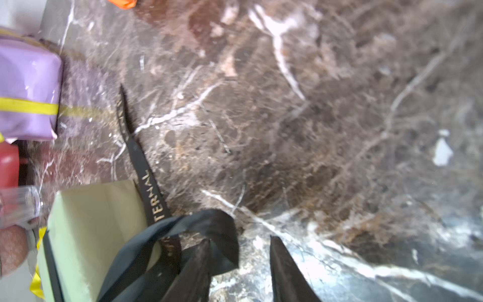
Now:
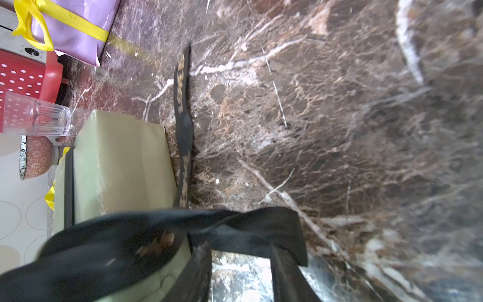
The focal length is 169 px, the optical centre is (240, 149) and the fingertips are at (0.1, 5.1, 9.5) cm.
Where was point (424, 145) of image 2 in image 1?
[318, 142]
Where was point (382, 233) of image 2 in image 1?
[314, 215]
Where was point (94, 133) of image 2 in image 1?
[63, 214]
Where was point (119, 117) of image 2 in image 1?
[85, 189]
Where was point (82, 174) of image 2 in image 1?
[60, 255]
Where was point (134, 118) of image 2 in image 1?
[101, 183]
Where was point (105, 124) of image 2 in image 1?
[71, 202]
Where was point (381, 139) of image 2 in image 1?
[293, 145]
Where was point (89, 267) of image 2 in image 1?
out of view
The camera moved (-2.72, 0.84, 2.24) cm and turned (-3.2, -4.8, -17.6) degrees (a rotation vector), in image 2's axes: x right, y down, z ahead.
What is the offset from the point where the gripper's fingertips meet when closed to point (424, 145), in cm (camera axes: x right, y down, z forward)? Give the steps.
In image 1: (318, 142)
Lens distortion: small
Without the rotation = (318, 142) rotated by (3.2, 4.8, 17.6) degrees = (336, 159)
Disparity in x = 336 - 424 = -88 px
Pixels from centre = 336 - 240 = 96 px
Depth = (focal length × move right - pixels from centre × move ahead) / disparity = (169 × (-2.72) - 96 × 2.24) / (-88) = (-459.68 - 215.04) / (-88) = -674.72 / (-88) = 7.7 cm
Right of the camera = (x - centre x) × depth / focal length = (424 - 240) × 7.7 / 169 = 8.4 cm
Down from the camera = (y - centre y) × depth / focal length = (145 - 149) × 7.7 / 169 = -0.2 cm
From the fingertips = (right, down, depth) - fingertips = (8.4, -0.2, 7.7) - (0.1, 5.1, 9.5) = (8.3, -5.3, -1.8) cm
Is that point where the fingertips would close? no
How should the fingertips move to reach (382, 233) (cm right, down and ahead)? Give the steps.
In image 1: (314, 215)
Lens distortion: small
Without the rotation = (314, 215) rotated by (3.2, 4.8, 17.6) degrees = (307, 228)
Disparity in x = 307 - 382 = -75 px
Pixels from centre = 307 - 240 = 67 px
Depth = (focal length × move right - pixels from centre × move ahead) / disparity = (169 × (-2.72) - 67 × 2.24) / (-75) = (-459.68 - 150.08) / (-75) = -609.76 / (-75) = 8.1 cm
Right of the camera ≈ 6.9 cm
Down from the camera ≈ 3.8 cm
From the fingertips = (right, down, depth) - fingertips = (6.9, 3.8, 8.1) - (0.1, 5.1, 9.5) = (6.8, -1.3, -1.4) cm
Is that point where the fingertips would close? no
